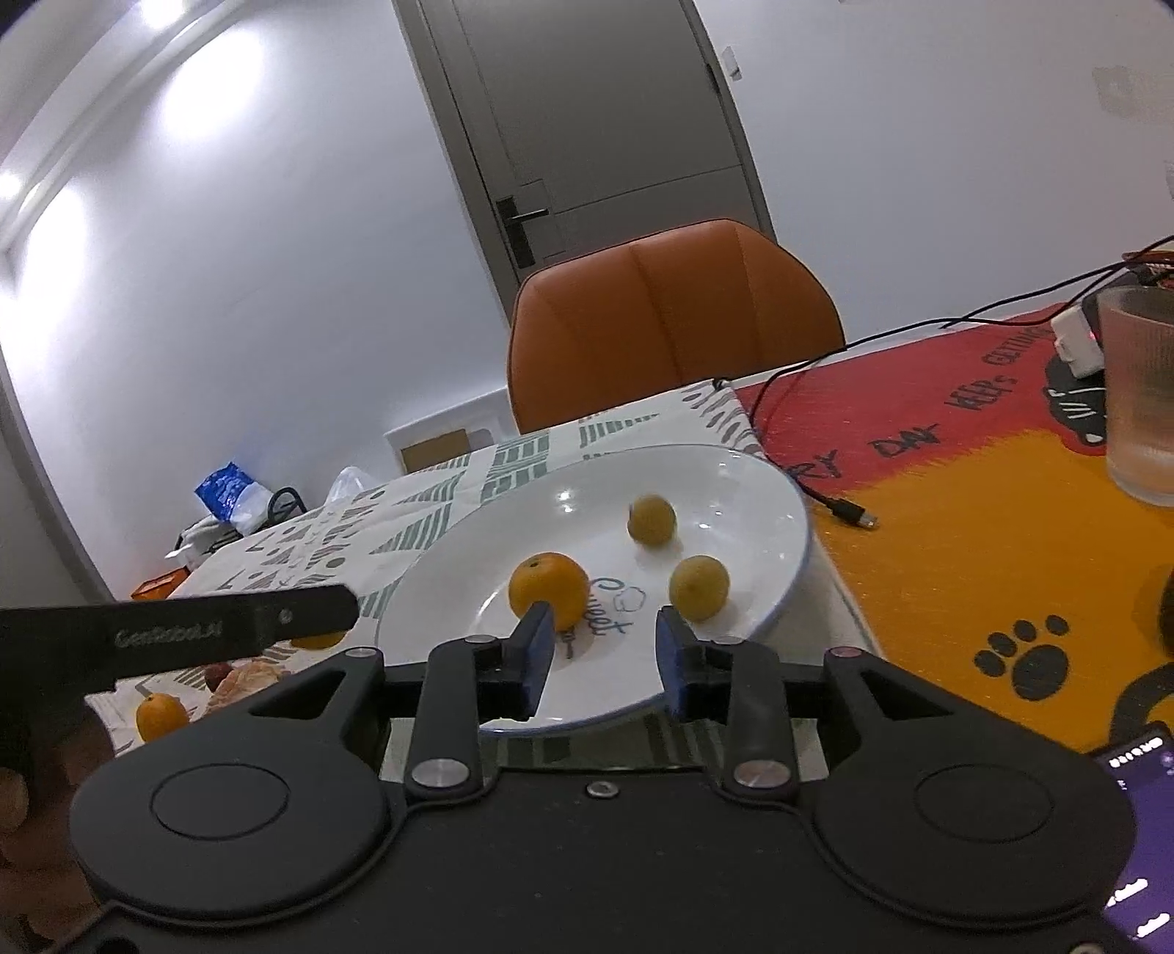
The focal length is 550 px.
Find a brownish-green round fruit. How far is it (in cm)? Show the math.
Location: (698, 584)
Endpoints: (677, 565), (721, 609)
Apparent span = √((721 − 677)² + (609 − 565)²) = 62 px
Real span ≈ 2.6 cm
Depth = focal length × real span / apparent span = 550 × 2.6 / 62 = 23.1 cm
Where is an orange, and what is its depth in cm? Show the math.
Location: (552, 577)
Endpoints: (511, 574), (587, 602)
Apparent span = √((587 − 511)² + (602 − 574)²) = 81 px
Real span ≈ 3.8 cm
Depth = focal length × real span / apparent span = 550 × 3.8 / 81 = 25.8 cm
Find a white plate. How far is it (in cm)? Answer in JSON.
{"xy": [739, 511], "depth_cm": 26.6}
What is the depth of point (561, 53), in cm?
131.7
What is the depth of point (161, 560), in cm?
198.0
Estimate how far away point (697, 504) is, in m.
0.292
